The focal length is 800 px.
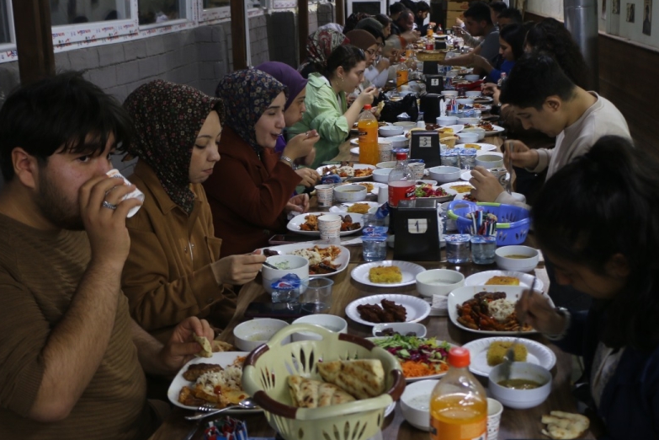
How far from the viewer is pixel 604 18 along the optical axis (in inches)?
366

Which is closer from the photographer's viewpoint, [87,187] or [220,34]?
[87,187]

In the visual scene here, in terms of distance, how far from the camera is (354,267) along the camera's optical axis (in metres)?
2.70

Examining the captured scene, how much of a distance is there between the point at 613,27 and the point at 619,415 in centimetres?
825

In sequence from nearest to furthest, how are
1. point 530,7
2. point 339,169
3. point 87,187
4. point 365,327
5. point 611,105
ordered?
point 87,187 < point 365,327 < point 611,105 < point 339,169 < point 530,7

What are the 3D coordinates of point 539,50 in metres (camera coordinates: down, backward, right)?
(-0.88, -4.06, 1.09)

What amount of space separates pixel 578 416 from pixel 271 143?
2.07 m

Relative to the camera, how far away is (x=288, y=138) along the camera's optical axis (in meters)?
5.16

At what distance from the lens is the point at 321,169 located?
161 inches

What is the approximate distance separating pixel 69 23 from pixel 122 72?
48 cm

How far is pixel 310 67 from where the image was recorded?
5.97 meters

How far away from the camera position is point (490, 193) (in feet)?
10.2

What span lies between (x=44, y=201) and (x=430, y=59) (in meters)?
8.37

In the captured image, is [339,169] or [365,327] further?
[339,169]

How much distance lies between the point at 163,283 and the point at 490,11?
26.3 ft

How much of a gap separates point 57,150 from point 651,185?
1.22 meters

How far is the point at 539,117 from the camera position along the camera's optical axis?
3.21m

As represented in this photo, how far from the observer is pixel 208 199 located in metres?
3.28

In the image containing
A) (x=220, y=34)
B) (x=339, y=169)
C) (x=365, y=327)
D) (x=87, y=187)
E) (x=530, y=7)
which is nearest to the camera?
(x=87, y=187)

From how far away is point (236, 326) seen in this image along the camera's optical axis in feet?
7.19

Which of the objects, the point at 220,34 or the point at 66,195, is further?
the point at 220,34

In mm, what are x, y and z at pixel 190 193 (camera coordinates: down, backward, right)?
(-88, -2620, -454)

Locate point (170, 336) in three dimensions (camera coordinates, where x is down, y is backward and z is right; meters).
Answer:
(0.34, -2.34, -0.46)
